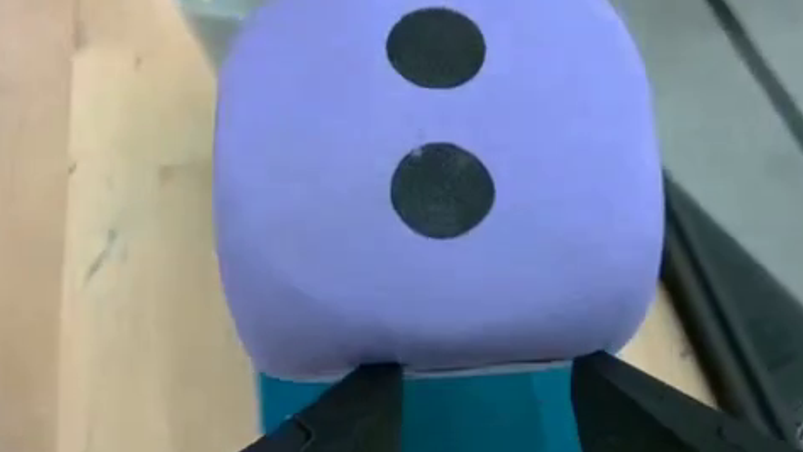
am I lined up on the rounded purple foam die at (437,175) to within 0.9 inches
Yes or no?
No
